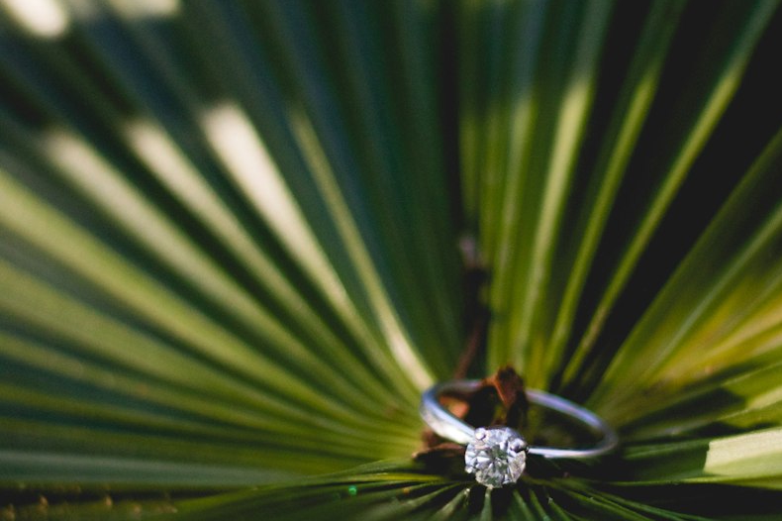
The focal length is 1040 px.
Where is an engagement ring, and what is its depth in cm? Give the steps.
Location: (506, 442)
Edges: (427, 425), (616, 446)
Apparent size = sqrt((616 - 427)^2 + (446 - 425)^2) = 190 px
Physical size ≈ 2.0 cm
Distance = focal length * physical size / apparent size = 1040 * 2.0 / 190 = 10.9 cm
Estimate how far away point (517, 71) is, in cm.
12.9
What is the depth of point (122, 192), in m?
0.116
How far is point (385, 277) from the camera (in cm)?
12.8
